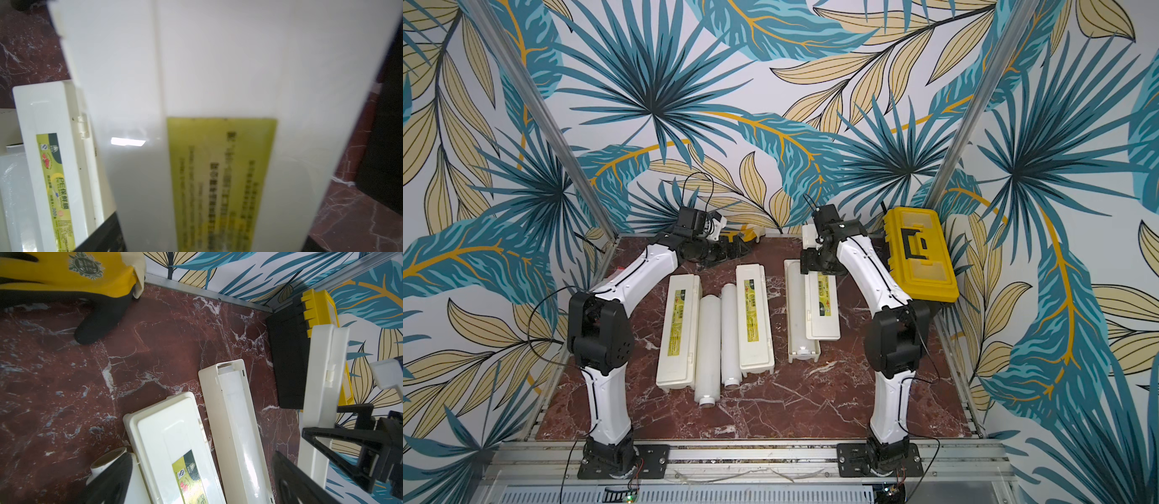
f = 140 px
What vertical correction in the tool frame aligns the tool tip with the yellow-and-black glove at pixel x=65, y=278?
A. up by 11.3 cm
B. down by 11.3 cm

A

Guess how far the yellow-and-black glove at pixel x=65, y=278 is from the lens.
A. 18.1 cm
B. 10.2 cm
C. 56.8 cm
D. 32.1 cm

A

Is the gripper to the left of the yellow-and-black glove at pixel x=65, y=278 in the image?
A. No
B. Yes

A

